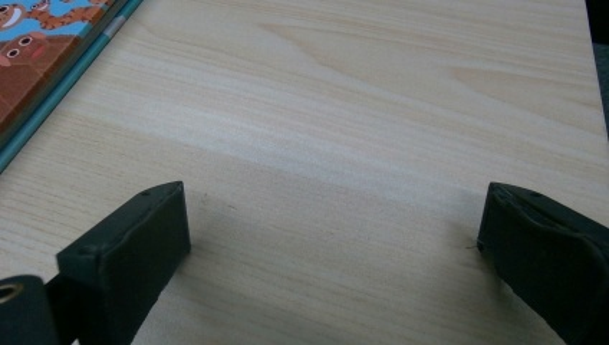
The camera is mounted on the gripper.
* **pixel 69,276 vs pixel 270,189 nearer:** pixel 69,276
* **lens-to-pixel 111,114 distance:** 0.125 m
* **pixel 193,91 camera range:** 0.130 m
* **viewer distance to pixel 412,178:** 0.111 m
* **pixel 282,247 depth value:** 0.100 m
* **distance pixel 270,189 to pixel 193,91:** 0.056 m
